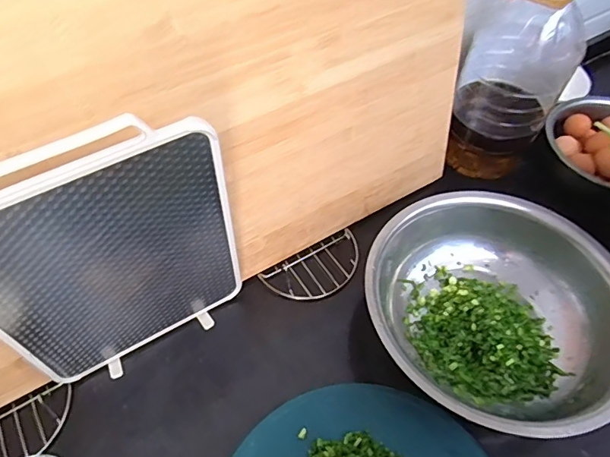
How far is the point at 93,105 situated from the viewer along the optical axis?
1.454ft

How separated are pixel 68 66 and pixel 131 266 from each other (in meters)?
0.222

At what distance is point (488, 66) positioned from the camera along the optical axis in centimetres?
83.3

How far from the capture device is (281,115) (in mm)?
580

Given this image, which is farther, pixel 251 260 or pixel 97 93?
pixel 251 260

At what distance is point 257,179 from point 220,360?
10.42 inches

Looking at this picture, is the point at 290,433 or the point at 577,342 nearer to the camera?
the point at 290,433

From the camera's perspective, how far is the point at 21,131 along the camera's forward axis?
41.4cm

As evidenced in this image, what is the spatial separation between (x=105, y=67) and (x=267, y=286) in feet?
1.322

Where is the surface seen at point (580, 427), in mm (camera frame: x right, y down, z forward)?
(299, 217, 522)

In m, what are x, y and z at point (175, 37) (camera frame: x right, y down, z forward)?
(-0.131, -0.192, 0.451)

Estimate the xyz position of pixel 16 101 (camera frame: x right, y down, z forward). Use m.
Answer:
(-0.264, -0.117, 0.401)

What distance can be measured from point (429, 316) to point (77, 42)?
579 millimetres

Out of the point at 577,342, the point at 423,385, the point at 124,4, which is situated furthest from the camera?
the point at 577,342

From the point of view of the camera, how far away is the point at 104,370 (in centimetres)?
63.6

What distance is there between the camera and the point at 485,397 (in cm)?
62.9

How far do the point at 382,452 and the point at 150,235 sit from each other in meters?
0.389

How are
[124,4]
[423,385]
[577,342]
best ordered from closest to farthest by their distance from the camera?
[124,4] < [423,385] < [577,342]

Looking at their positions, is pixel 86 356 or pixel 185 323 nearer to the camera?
pixel 86 356

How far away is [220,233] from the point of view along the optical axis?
0.573 metres

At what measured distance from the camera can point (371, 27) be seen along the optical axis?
60.5 cm

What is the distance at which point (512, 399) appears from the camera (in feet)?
2.064

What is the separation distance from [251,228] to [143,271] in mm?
177
